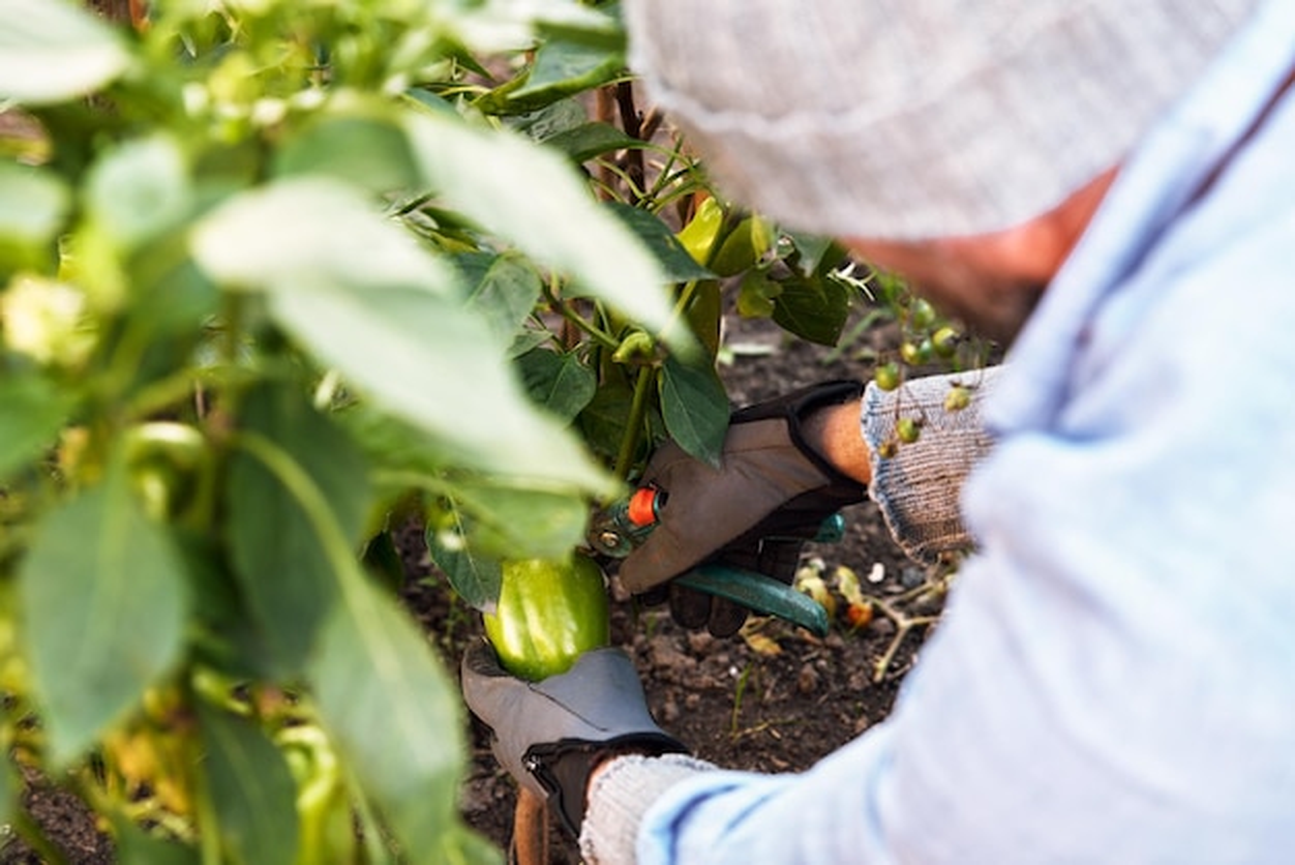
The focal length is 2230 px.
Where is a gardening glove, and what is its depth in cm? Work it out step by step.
Location: (739, 505)
Endpoints: (648, 601), (859, 383)
Size in the image = √((859 − 648)² + (601 − 383)²) = 303 px
Actual size ≈ 17.1 cm
Depth = focal length × actual size ÷ size in the image = 2230 × 17.1 ÷ 303 = 125.9 cm
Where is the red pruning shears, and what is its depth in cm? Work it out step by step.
Location: (712, 576)
Endpoints: (594, 516), (826, 611)
Size in the image = √((826 − 594)² + (611 − 516)²) = 251 px
Actual size ≈ 14.0 cm
Depth = focal length × actual size ÷ size in the image = 2230 × 14.0 ÷ 251 = 124.4 cm
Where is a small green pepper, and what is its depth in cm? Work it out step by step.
Location: (549, 615)
Endpoints: (503, 667), (594, 563)
Size in the image = √((594 − 503)² + (667 − 563)²) = 138 px
Actual size ≈ 7.5 cm
Depth = focal length × actual size ÷ size in the image = 2230 × 7.5 ÷ 138 = 121.2 cm
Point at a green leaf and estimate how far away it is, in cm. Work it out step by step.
Location: (385, 323)
Endpoints: (236, 199), (605, 489)
Size in the image = √((605 − 236)² + (489 − 199)²) = 469 px
Actual size ≈ 14.0 cm
Depth = focal length × actual size ÷ size in the image = 2230 × 14.0 ÷ 469 = 66.6 cm
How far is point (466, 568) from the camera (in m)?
1.092
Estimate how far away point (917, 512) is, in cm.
125.5
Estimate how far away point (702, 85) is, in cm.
83.8
